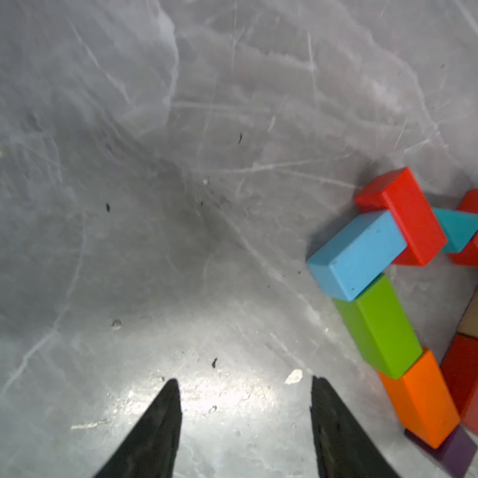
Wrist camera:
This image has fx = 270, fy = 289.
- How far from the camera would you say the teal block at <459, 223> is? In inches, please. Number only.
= 7.6
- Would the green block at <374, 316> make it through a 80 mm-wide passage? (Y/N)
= Y
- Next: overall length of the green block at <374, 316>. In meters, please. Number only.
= 0.062
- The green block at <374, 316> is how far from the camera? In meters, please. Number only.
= 0.172
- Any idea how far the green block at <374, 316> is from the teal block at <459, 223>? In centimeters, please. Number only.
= 9.5
